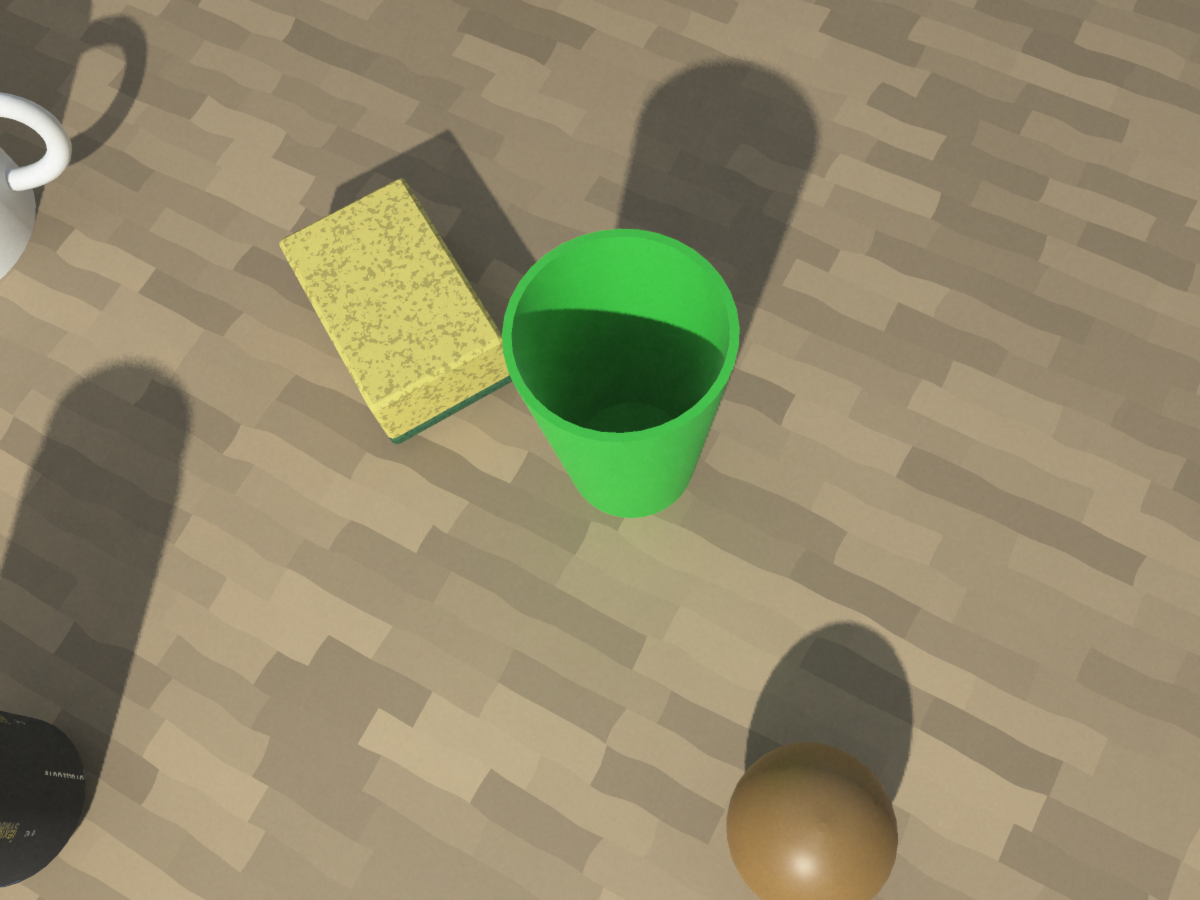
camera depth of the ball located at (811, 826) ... 33.8 centimeters
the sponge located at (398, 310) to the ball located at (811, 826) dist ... 24.6 centimeters
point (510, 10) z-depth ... 53.2 centimeters
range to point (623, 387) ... 43.8 centimeters
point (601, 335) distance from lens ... 40.1 centimeters
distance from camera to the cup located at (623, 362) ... 42.1 centimeters
